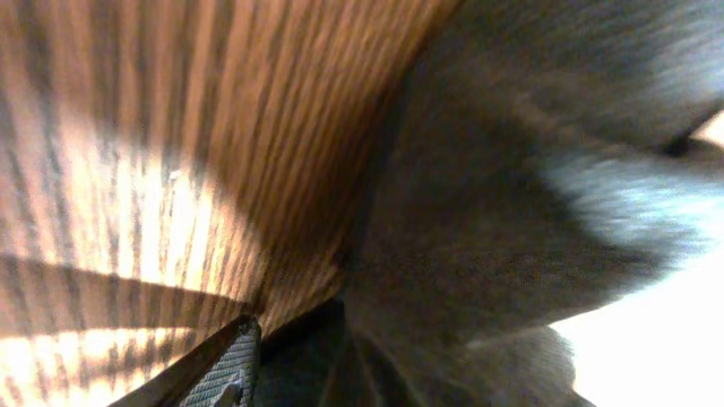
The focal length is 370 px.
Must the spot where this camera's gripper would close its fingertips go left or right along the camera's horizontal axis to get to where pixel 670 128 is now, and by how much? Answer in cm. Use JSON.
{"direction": "right", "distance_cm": 6.6}

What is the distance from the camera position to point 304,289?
0.115 m

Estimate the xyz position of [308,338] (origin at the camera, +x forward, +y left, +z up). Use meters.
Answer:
(0.130, 0.019, -0.047)

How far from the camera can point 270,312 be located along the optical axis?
0.110 m

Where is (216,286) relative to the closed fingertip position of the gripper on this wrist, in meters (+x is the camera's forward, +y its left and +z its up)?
(-0.013, 0.032, 0.015)

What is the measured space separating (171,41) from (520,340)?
0.267ft

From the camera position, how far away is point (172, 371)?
0.063 metres

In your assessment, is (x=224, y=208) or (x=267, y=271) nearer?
(x=224, y=208)

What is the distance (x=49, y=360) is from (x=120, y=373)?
20 millimetres

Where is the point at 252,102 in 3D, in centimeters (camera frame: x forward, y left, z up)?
(5.3, 1.6, 1.5)

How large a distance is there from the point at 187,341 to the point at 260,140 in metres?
0.062

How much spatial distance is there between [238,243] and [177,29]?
0.045 meters

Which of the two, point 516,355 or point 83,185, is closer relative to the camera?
point 83,185

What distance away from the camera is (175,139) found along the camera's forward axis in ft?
0.165

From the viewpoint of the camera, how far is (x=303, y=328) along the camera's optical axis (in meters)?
0.130

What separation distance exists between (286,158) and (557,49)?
0.063 meters

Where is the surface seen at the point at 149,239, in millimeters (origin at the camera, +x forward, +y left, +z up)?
(61, 36, -6)

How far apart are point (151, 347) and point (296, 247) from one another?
0.041m

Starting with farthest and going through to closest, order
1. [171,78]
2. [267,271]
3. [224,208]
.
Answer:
[267,271], [224,208], [171,78]

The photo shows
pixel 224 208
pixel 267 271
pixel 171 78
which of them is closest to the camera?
pixel 171 78

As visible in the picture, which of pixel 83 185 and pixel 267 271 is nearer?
pixel 83 185

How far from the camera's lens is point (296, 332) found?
131 millimetres

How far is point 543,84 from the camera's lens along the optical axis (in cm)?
8.0

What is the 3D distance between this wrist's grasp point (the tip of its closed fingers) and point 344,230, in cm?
2.8

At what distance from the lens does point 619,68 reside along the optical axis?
0.077 m

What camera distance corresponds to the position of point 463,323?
0.273 feet
